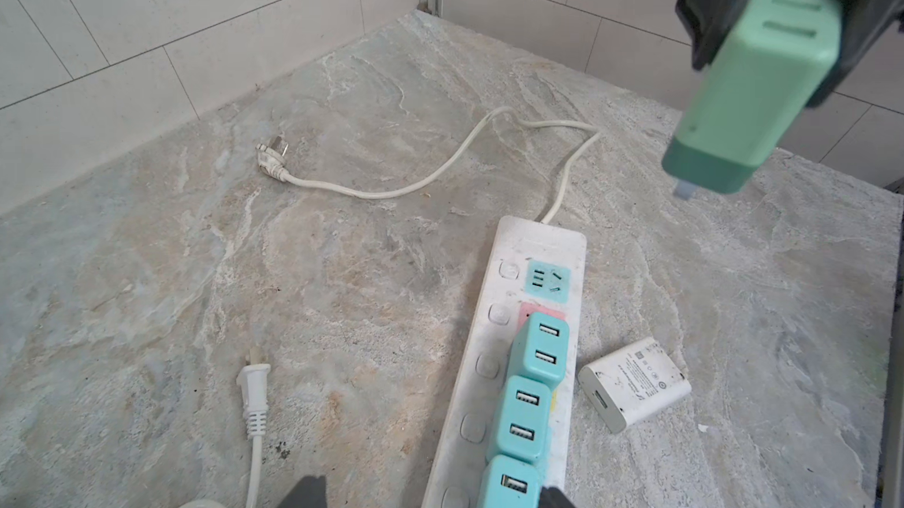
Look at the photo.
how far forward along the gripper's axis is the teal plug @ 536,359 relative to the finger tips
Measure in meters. The teal plug @ 536,359 is 0.116 m ahead.
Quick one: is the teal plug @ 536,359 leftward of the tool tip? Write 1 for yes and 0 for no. 0
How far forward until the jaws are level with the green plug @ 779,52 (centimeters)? It's 4.9 cm.
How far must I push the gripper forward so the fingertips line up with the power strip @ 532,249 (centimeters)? About 24.0 cm, forward only.
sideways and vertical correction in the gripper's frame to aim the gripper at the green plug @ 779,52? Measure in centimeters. In gripper coordinates, pointing the fingers straight at the green plug @ 779,52 calls for a shift of 8.8 cm to the right and 8.9 cm up.
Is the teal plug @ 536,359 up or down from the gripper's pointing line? To aim directly at the teal plug @ 536,359, the end effector must shift, in its own frame, down.
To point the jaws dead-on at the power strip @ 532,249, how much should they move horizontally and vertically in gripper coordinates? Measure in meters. You'd move 0.084 m to the right and 0.050 m down.
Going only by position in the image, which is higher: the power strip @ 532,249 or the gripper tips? In the image, the power strip @ 532,249 appears higher than the gripper tips.
